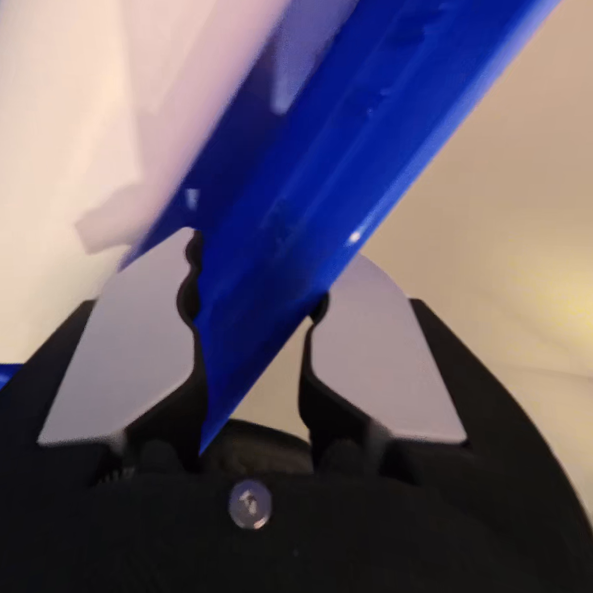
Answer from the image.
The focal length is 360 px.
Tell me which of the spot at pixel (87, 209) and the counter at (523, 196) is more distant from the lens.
counter at (523, 196)
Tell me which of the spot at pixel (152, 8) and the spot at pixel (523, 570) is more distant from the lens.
spot at pixel (152, 8)
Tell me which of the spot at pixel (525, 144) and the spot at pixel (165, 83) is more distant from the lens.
spot at pixel (525, 144)
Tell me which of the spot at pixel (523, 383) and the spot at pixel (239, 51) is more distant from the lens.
spot at pixel (523, 383)
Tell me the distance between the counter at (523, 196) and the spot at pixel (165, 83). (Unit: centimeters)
19.8
